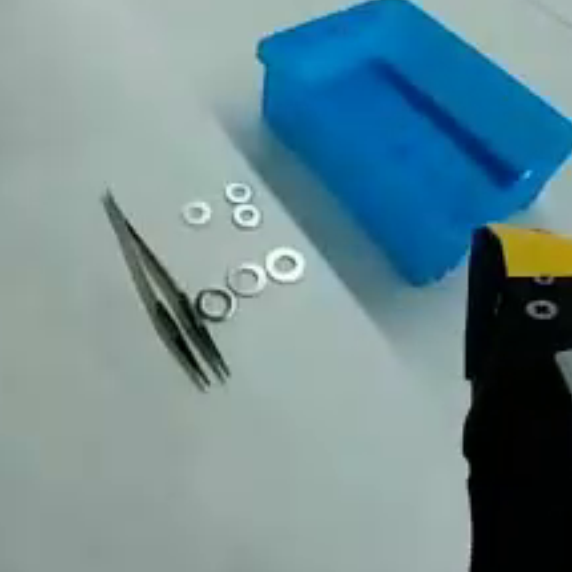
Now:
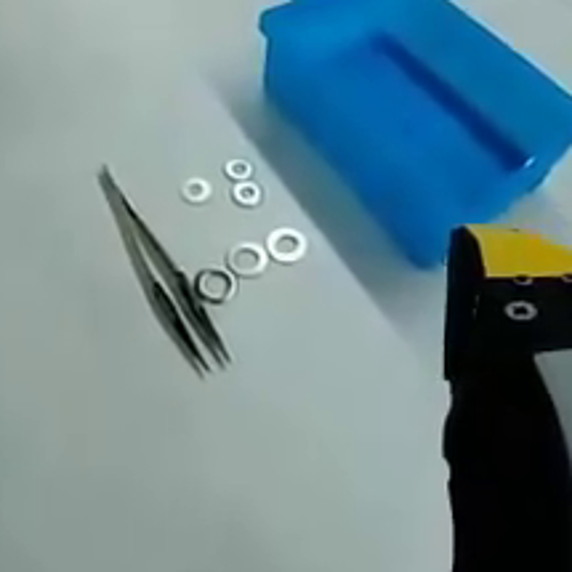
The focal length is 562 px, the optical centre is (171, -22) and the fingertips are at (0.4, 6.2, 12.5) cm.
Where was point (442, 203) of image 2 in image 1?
[437, 222]
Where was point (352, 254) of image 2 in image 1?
[349, 273]
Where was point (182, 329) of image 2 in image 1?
[184, 346]
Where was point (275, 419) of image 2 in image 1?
[275, 431]
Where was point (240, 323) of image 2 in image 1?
[240, 340]
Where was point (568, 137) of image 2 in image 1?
[560, 154]
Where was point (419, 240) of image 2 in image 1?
[413, 259]
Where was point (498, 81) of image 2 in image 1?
[492, 102]
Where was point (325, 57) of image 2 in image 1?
[322, 82]
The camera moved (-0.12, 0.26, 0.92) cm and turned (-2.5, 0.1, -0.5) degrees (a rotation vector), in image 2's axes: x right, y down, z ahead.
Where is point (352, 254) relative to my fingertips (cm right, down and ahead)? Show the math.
Same point in image 1: (349, 273)
Lens distortion: too large to triangulate
Depth ≈ 23.6 cm
Right of the camera ≈ 8.7 cm
Down from the camera ≈ 13.2 cm
Offset = (right, down, depth) − fingertips = (8.7, 13.2, 23.6) − (0.4, 6.2, 12.5) = (8.3, 7.0, 11.1) cm
If I closed now, would that point be between the fingertips? no
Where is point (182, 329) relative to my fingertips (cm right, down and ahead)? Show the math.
Same point in image 1: (184, 346)
Lens distortion: too large to triangulate
Depth ≈ 20.7 cm
Right of the camera ≈ 0.5 cm
Down from the camera ≈ 15.0 cm
Offset = (right, down, depth) − fingertips = (0.5, 15.0, 20.7) − (0.4, 6.2, 12.5) = (0.1, 8.8, 8.2) cm
If I closed now, would that point be between the fingertips? no
